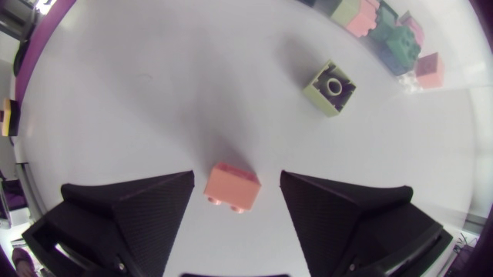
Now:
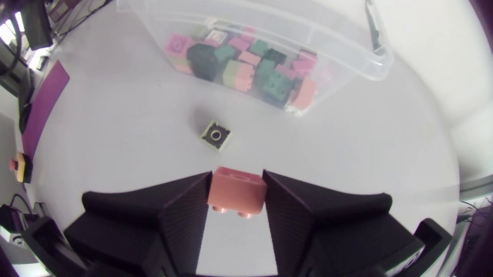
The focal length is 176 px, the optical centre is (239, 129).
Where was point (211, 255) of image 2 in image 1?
[273, 270]
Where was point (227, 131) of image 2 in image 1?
[350, 86]
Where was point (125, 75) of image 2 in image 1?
out of view
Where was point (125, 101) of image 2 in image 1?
[155, 11]
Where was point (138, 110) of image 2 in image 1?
[176, 24]
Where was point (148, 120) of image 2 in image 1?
[194, 40]
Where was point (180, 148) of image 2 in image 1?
[256, 95]
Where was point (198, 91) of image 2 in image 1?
[288, 14]
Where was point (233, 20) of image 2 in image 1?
out of view
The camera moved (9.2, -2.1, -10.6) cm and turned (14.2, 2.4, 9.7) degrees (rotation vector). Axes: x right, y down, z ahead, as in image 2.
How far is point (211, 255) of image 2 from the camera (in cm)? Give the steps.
In image 1: (273, 270)
Lens distortion: too large to triangulate
Estimated depth ~ 19.7 cm
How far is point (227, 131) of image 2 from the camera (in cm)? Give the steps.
In image 1: (350, 86)
Lens distortion: too large to triangulate
Estimated depth ~ 23.1 cm
